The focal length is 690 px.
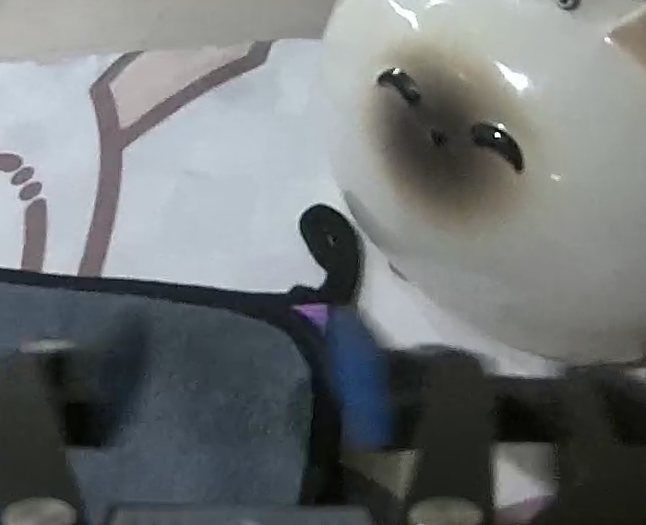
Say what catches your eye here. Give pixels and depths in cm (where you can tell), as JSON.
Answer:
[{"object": "towel", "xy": [22, 330]}, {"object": "white ceramic cat pot", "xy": [557, 164], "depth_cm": 16.5}]

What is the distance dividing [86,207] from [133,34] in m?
1.60

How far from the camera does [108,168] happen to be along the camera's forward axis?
30.9 centimetres

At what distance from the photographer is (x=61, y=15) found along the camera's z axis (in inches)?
73.47

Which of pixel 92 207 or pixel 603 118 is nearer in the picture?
pixel 603 118

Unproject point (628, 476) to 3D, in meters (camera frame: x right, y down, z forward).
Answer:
(0.032, 0.023, 0.065)

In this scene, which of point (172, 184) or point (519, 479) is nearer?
point (519, 479)

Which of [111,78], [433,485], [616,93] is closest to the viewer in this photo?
[433,485]

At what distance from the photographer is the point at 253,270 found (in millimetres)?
262

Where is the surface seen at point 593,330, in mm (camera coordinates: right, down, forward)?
(82, 22, 195)

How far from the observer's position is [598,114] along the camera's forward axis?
0.16m

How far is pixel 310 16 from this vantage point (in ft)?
5.34

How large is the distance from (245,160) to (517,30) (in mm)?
157

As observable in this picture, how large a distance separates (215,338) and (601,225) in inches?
5.36

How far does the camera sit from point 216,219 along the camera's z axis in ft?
0.92

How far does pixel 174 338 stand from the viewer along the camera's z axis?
242mm

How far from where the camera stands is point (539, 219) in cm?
17.4

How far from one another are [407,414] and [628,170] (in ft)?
0.35
